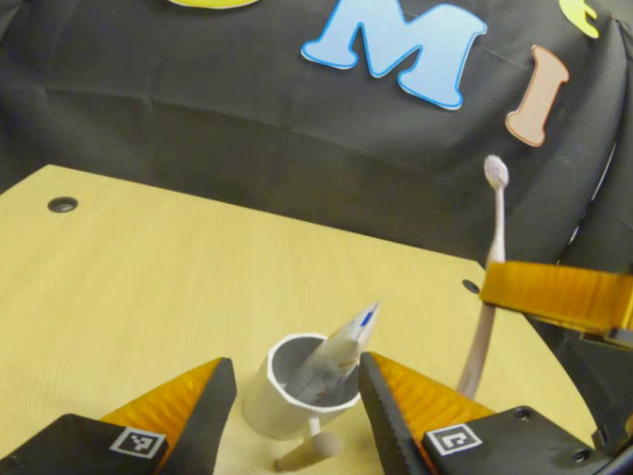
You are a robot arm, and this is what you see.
What depth would a depth sensor at the camera report for the cup seen at <294, 408>? Report lengths in millimetres.
approx. 192 millimetres
Tell me: the spot at <393, 271> or the spot at <58, 212>, which is nearer the camera?
the spot at <58, 212>
Give me the depth of the spot at <323, 20>. Report lengths in millimetres.
approx. 454 millimetres
Give me the depth of the spot at <404, 295>. Report lengths in millimetres.
approx. 575 millimetres
